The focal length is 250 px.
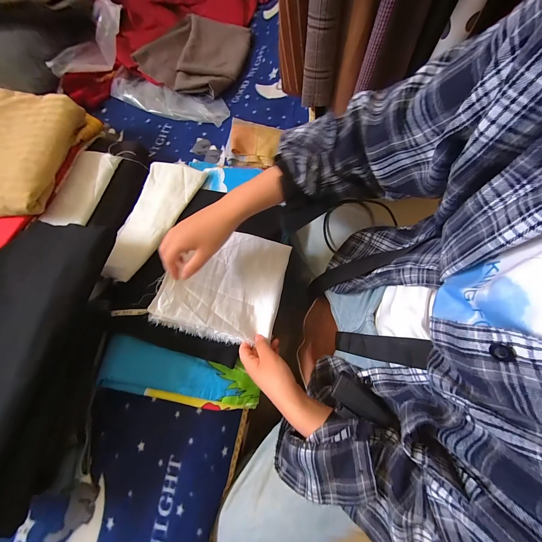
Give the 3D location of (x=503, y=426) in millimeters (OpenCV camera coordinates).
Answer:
(149, 99, 160)

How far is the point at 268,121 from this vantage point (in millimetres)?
647

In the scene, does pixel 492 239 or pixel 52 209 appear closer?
pixel 492 239

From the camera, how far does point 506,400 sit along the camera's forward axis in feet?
0.510

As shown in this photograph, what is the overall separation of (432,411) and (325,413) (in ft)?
0.412

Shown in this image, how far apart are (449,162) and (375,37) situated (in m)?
0.390

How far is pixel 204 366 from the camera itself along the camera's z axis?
41.8 centimetres

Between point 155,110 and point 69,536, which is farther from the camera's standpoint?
point 155,110

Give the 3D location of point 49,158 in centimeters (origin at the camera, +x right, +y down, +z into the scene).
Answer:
(-40.9, -20.8, 46.3)

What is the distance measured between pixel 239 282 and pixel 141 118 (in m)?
0.554

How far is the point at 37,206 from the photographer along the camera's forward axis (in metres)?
0.465

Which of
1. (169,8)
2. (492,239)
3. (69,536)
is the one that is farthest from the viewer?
(169,8)

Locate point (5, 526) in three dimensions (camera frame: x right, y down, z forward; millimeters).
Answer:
(-315, 304, 298)

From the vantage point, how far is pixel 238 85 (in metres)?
0.708

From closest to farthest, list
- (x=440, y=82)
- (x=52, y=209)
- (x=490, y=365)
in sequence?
(x=490, y=365)
(x=440, y=82)
(x=52, y=209)

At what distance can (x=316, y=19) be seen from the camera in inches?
17.55

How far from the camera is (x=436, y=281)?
0.291m

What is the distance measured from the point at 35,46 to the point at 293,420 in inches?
38.57

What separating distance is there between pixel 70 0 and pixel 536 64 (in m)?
1.017

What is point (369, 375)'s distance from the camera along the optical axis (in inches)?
12.48

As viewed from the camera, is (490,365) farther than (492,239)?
No

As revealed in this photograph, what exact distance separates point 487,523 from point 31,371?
47.3 cm

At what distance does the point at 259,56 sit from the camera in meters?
0.738
